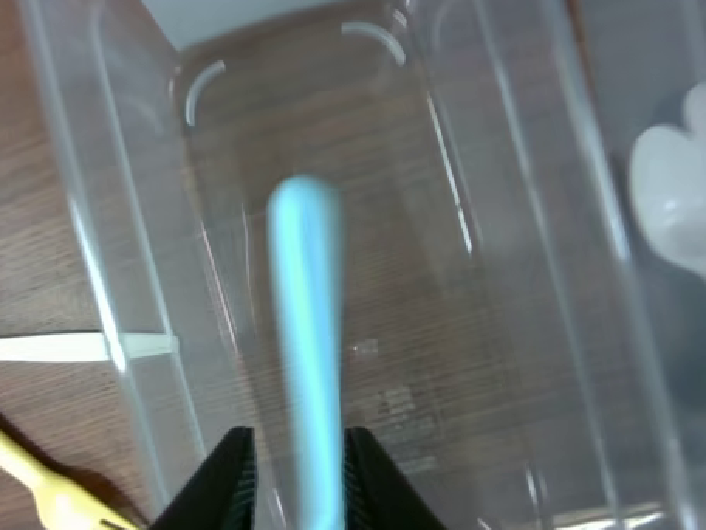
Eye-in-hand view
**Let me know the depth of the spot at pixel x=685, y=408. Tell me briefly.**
23.5 cm from the camera.

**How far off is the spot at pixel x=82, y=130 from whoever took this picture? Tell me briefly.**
About 22.6 cm.

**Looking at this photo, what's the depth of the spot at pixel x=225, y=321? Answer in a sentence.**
That's 22.8 cm.

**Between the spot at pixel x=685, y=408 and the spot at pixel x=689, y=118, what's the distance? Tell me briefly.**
Around 12.6 cm, point to point.

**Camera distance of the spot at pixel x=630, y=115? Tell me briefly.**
23.2 cm or so.

